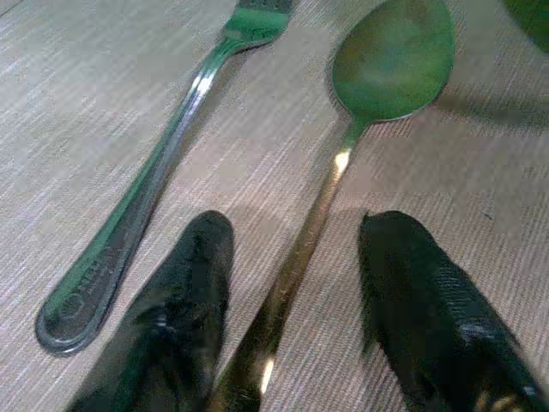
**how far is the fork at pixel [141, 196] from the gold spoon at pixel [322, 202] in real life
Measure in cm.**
~5.7 centimeters

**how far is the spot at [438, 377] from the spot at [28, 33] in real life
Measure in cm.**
~20.1 centimeters

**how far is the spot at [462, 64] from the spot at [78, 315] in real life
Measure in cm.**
~14.8 centimeters

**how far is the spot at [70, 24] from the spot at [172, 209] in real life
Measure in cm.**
~11.3 centimeters

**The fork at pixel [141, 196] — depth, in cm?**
~10.9 centimeters

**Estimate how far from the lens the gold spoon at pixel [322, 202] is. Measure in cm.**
~10.4 centimeters

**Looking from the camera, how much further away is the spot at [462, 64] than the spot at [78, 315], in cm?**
~2.9 centimeters

